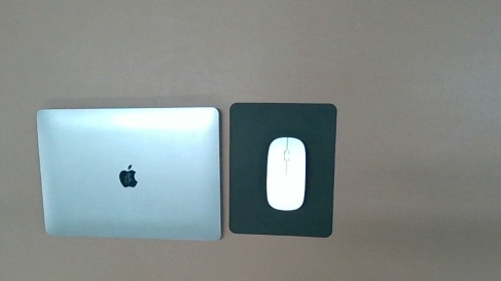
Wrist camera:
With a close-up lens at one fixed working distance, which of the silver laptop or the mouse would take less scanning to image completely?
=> The mouse.
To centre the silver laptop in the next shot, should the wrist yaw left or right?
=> Left.
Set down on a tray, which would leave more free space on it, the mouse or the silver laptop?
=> The mouse.
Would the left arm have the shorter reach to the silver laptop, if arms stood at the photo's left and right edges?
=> Yes.
